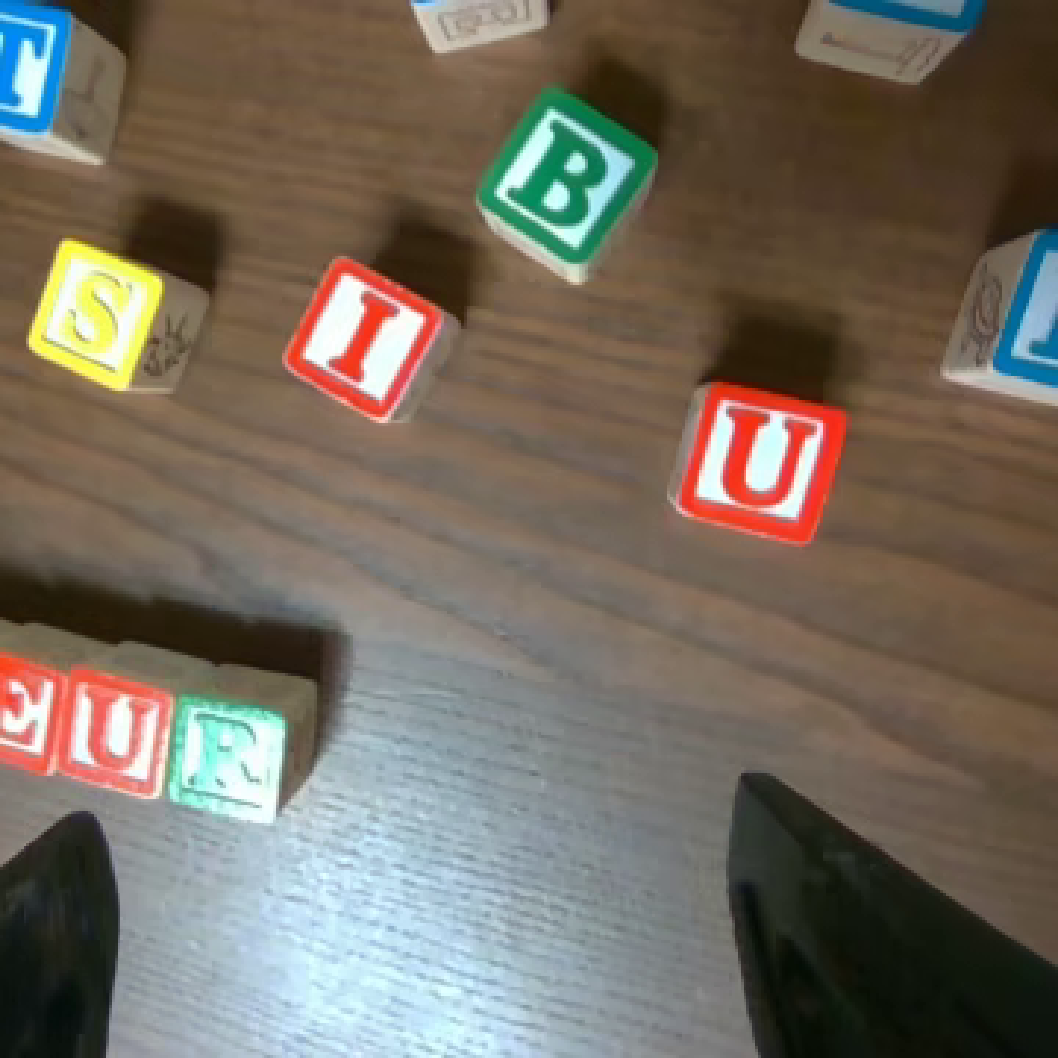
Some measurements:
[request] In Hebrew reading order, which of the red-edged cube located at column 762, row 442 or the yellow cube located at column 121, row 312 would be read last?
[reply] the yellow cube
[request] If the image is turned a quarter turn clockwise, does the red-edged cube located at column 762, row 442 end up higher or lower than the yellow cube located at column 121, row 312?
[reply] lower
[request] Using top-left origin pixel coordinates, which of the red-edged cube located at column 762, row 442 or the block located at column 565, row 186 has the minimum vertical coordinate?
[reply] the block
